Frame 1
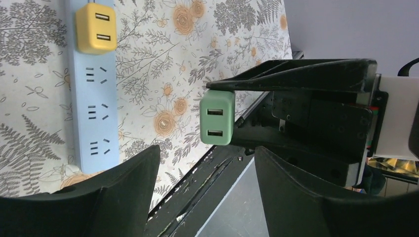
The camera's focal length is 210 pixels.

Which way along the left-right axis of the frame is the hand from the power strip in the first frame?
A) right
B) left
A
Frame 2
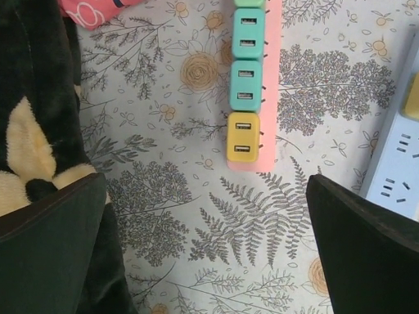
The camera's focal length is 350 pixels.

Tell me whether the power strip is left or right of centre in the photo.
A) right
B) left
A
